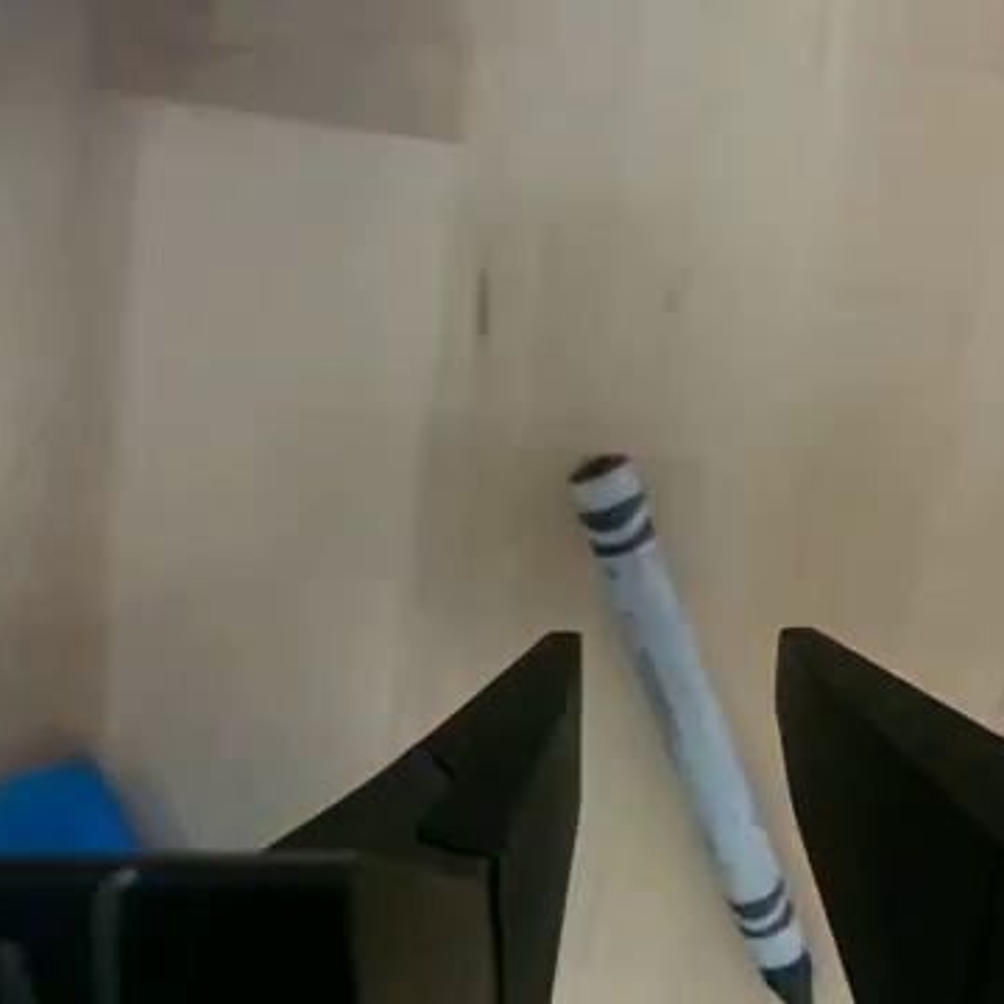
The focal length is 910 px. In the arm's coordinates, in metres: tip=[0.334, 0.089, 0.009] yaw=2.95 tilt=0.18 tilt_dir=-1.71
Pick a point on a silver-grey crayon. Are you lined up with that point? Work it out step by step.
Silver-grey crayon: pixel (684, 720)
Where the gripper would land: (684, 623)
Error right in the picture: about 0.001 m
Error up in the picture: about -0.013 m
Picture right, in the arm's axes = (cos(yaw), sin(yaw)) = (cos(2.95), sin(2.95)) = (-0.982, 0.190)
Picture up, in the arm's axes = (-sin(yaw), cos(yaw)) = (-0.190, -0.982)
Move = error right * picture right + error up * picture up = 0.001 * (-0.982, 0.190) + (-0.013) * (-0.190, -0.982) = (0.001, 0.013) m
Goal = tip + move = (0.334, 0.089) + (0.001, 0.013) = (0.335, 0.102) m
Distance to move = sqrt(0.001^2 + 0.013^2) = 0.013 m
Lined up (within 0.02 m)? 0.013 < 0.02, so yes
